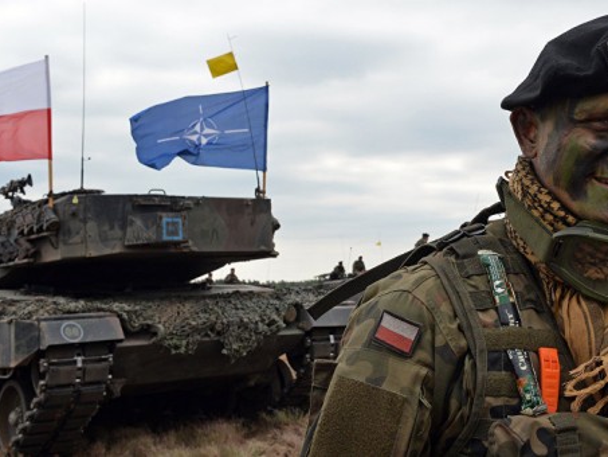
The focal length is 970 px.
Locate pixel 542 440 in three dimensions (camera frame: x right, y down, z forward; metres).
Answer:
(0.43, 0.38, 1.72)

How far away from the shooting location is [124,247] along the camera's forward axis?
913 centimetres

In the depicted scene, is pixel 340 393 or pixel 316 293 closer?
pixel 340 393

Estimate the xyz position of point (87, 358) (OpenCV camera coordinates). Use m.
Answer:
(-1.75, 1.05, 7.96)

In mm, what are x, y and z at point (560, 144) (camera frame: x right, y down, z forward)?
(525, -172, 1959)

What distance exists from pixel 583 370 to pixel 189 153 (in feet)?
32.7

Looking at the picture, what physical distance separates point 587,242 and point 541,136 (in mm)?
264

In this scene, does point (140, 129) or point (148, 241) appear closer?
point (148, 241)

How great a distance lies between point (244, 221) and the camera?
9.94 meters

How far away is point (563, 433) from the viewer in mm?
1733

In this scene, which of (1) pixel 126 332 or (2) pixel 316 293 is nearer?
(1) pixel 126 332

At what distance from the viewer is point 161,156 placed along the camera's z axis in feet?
38.3

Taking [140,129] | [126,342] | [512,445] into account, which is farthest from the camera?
[140,129]

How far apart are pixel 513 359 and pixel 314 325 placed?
301 inches

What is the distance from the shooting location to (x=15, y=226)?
10.0 meters

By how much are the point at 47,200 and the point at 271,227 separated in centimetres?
226

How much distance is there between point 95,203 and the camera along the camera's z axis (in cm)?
919

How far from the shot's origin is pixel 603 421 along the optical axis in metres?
1.78

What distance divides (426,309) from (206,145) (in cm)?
978

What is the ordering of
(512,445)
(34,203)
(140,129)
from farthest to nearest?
(140,129)
(34,203)
(512,445)

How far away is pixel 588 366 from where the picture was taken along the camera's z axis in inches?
73.0

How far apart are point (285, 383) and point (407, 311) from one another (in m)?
8.38

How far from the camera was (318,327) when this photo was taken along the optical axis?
948cm
